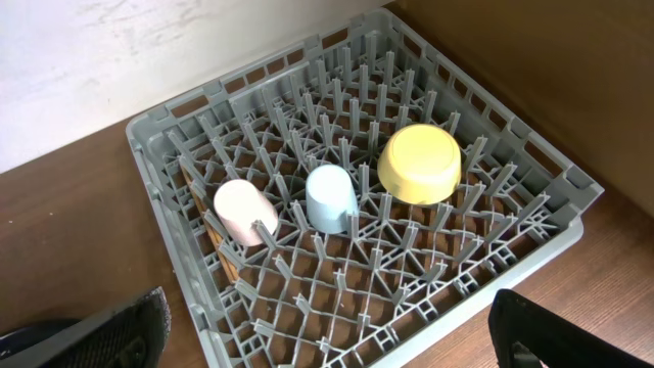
[request] What direction, left or right, puts the gripper in line with the pink cup? Reply in plain English.
[reply] It's left for the pink cup.
[request] Tell me whether the jaws would still fall short of the pink cup once pushed 60 centimetres along their axis.
[reply] no
